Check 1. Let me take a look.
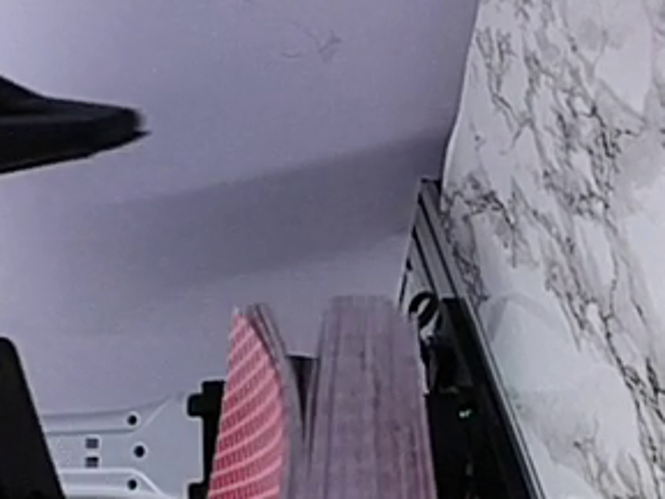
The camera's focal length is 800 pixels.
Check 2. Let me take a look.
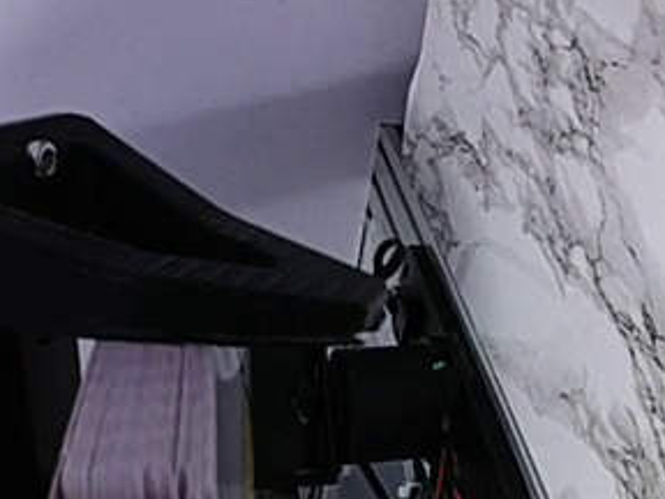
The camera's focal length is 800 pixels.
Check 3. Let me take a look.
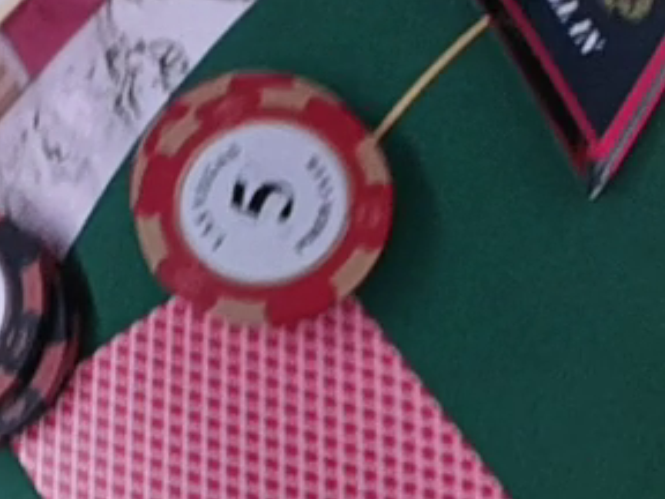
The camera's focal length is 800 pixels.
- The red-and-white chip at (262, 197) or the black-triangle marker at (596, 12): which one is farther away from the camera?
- That would be the black-triangle marker.
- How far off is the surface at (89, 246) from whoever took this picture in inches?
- It's about 5.4 inches away.
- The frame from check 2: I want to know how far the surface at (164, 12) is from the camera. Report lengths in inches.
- 19.4 inches from the camera.
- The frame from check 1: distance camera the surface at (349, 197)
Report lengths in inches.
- Maybe 24.0 inches.
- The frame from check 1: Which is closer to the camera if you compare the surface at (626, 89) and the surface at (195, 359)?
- The surface at (626, 89), it seems.
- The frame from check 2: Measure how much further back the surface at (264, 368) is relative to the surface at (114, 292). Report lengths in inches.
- I'd say 10.7 inches.
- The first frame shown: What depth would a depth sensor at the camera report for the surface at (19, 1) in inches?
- Estimated at 18.9 inches.
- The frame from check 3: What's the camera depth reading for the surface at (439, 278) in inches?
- It's roughly 5.4 inches from the lens.
